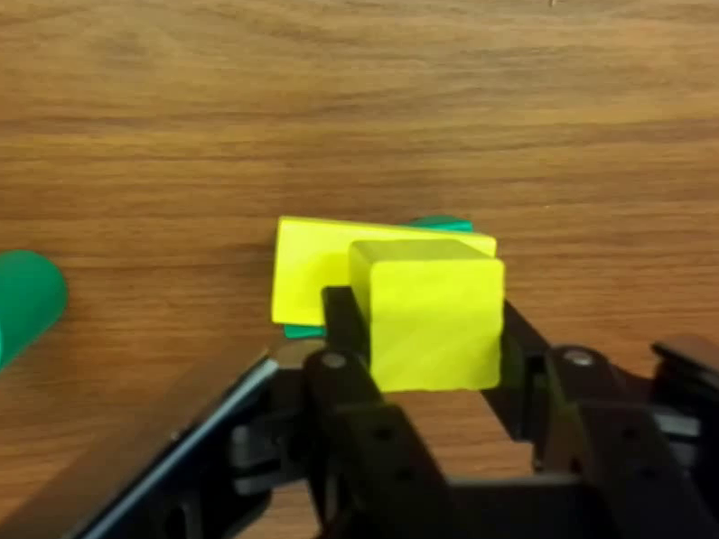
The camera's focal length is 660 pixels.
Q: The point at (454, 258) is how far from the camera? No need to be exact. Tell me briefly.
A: Somewhere near 15 centimetres.
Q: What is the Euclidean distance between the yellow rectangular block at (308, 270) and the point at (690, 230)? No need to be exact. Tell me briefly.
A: ~15 centimetres
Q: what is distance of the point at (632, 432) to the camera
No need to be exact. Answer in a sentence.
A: It's 10 centimetres away.
